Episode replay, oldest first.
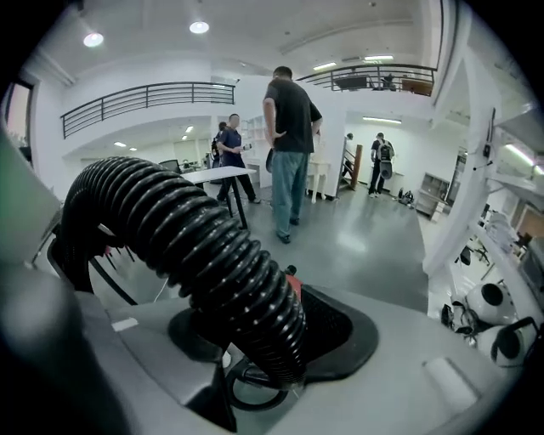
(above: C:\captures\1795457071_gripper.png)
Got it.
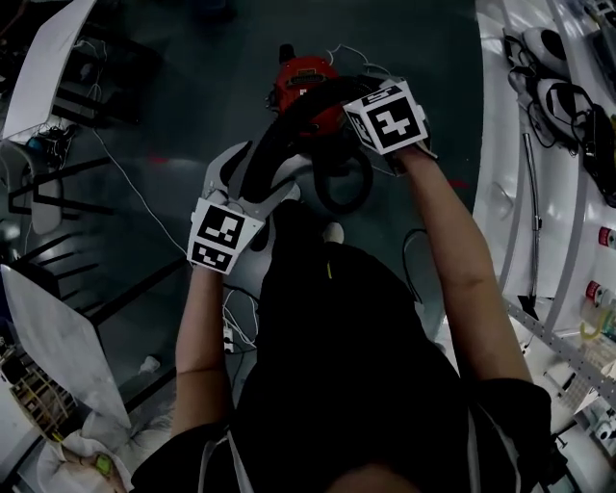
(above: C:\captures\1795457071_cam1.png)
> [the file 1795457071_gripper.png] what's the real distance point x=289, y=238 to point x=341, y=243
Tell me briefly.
Straight-line distance, point x=289, y=238 to point x=341, y=243: 2.0 ft.
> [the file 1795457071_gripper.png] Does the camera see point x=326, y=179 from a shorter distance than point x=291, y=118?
No
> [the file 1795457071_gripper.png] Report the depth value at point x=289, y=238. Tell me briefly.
Looking through the camera, point x=289, y=238 is about 5.0 ft away.
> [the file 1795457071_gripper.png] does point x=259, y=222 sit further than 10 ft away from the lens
No
